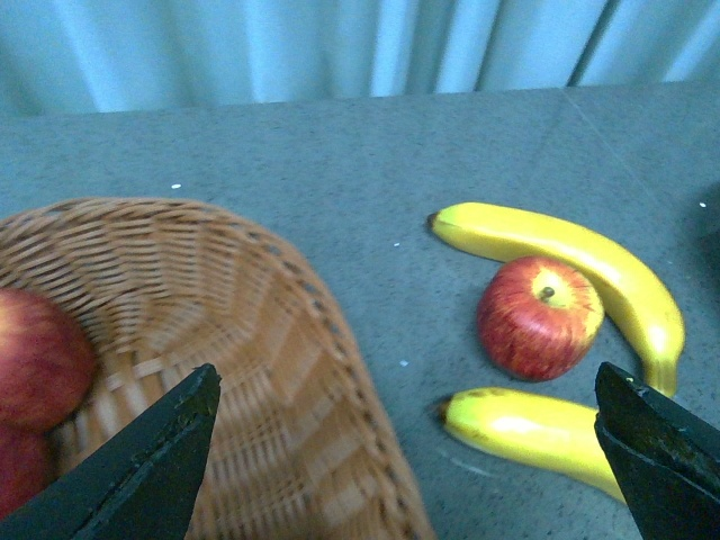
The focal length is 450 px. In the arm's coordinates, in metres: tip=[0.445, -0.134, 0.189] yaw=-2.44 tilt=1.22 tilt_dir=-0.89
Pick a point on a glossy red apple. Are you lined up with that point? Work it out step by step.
Glossy red apple: pixel (26, 464)
Going straight down, the gripper lands at: (354, 500)
Error right in the image ≈ -0.137 m
Error up in the image ≈ 0.008 m
Image right, in the arm's axes = (cos(yaw), sin(yaw)) = (cos(-2.44), sin(-2.44)) = (-0.764, -0.645)
Image up, in the arm's axes = (-sin(yaw), cos(yaw)) = (0.645, -0.764)
Move = error right × image right + error up × image up = -0.137 × (-0.764, -0.645) + 0.008 × (0.645, -0.764) = (0.110, 0.082) m
Target = tip + move = (0.445, -0.134) + (0.110, 0.082) = (0.555, -0.052) m
Distance to move = √(0.110² + 0.082²) = 0.137 m
Lined up (within 0.02 m)? 0.137 ≥ 0.02, so no
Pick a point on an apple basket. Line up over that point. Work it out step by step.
Apple basket: pixel (176, 286)
Going straight down, the gripper lands at: (354, 500)
Error right in the image ≈ -0.110 m
Error up in the image ≈ 0.122 m
Image right, in the arm's axes = (cos(yaw), sin(yaw)) = (cos(-2.44), sin(-2.44)) = (-0.764, -0.645)
Image up, in the arm's axes = (-sin(yaw), cos(yaw)) = (0.645, -0.764)
Move = error right × image right + error up × image up = -0.110 × (-0.764, -0.645) + 0.122 × (0.645, -0.764) = (0.163, -0.022) m
Target = tip + move = (0.445, -0.134) + (0.163, -0.022) = (0.608, -0.156) m
Distance to move = √(0.163² + (-0.022)²) = 0.164 m
Lined up before the move (within 0.02 m)? 0.164 ≥ 0.02, so no
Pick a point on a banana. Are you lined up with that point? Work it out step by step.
Banana: pixel (533, 430)
Going straight down, the gripper lands at: (354, 500)
Error right in the image ≈ 0.093 m
Error up in the image ≈ 0.039 m
Image right, in the arm's axes = (cos(yaw), sin(yaw)) = (cos(-2.44), sin(-2.44)) = (-0.764, -0.645)
Image up, in the arm's axes = (-sin(yaw), cos(yaw)) = (0.645, -0.764)
Move = error right × image right + error up × image up = 0.093 × (-0.764, -0.645) + 0.039 × (0.645, -0.764) = (-0.046, -0.090) m
Target = tip + move = (0.445, -0.134) + (-0.046, -0.090) = (0.399, -0.224) m
Distance to move = √((-0.046)² + (-0.090)²) = 0.101 m
Lined up (within 0.02 m)? 0.101 ≥ 0.02, so no
